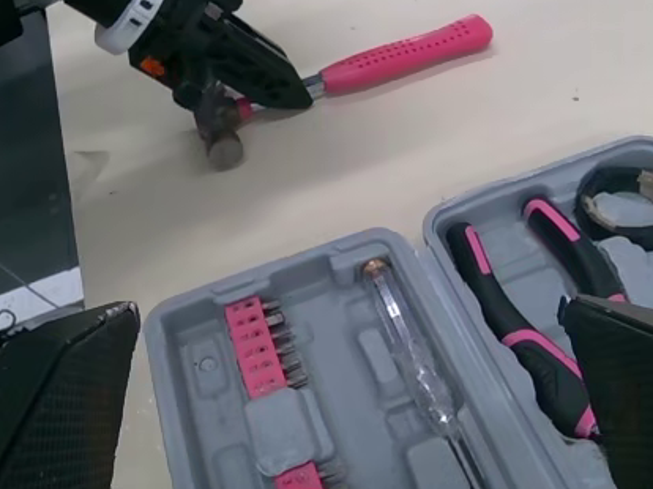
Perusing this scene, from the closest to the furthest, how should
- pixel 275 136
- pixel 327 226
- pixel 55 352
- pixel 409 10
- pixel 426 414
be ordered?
pixel 55 352, pixel 426 414, pixel 327 226, pixel 275 136, pixel 409 10

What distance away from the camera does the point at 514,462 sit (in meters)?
0.217

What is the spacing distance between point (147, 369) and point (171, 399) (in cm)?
3.2

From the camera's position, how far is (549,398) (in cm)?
23.0

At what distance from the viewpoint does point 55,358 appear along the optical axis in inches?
2.75

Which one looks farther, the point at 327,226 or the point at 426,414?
the point at 327,226

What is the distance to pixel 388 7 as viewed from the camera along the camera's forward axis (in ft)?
1.366

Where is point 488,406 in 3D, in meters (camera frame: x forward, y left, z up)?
(0.230, -0.059, -0.059)

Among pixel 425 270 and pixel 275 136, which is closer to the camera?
pixel 425 270

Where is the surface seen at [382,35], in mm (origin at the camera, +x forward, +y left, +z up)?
(400, -35, 132)

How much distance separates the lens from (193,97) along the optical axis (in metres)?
0.317

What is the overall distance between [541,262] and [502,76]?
0.449 ft

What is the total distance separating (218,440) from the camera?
24.3cm

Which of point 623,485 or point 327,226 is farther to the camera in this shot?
point 327,226

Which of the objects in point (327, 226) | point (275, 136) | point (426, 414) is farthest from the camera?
point (275, 136)

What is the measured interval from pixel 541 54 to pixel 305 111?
0.140 metres

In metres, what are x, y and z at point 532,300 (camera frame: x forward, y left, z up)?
(0.262, -0.085, -0.023)

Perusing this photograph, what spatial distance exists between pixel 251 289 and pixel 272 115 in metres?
0.133

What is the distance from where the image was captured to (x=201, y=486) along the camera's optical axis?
9.00 inches

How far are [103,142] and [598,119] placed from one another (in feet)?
0.918

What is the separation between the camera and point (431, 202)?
31.1cm

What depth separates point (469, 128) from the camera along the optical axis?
13.34 inches

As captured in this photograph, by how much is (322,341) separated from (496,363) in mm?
70
